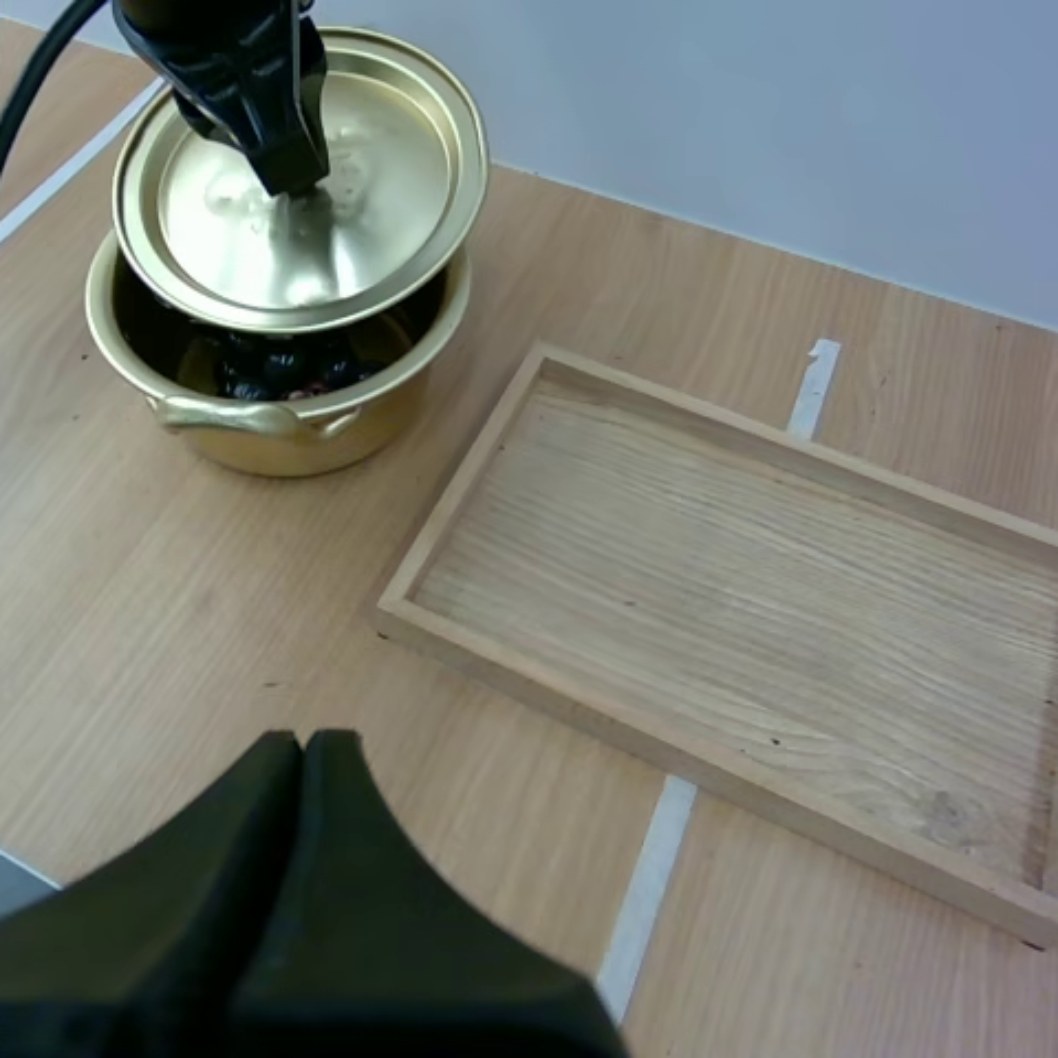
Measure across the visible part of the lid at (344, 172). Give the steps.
Real span: about 15.7 cm
Edges: (128, 258), (479, 120)
Apparent span = sqrt((479 - 128)^2 + (258 - 120)^2) = 377 px
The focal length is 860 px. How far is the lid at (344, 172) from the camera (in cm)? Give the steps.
Depth = focal length * real span / apparent span = 860 * 15.7 / 377 = 35.8 cm
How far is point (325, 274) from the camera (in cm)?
34.4
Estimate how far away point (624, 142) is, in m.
0.472
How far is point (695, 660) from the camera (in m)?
0.341
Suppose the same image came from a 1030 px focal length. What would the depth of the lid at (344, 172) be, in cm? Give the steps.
Depth = focal length * real span / apparent span = 1030 * 15.7 / 377 = 42.9 cm
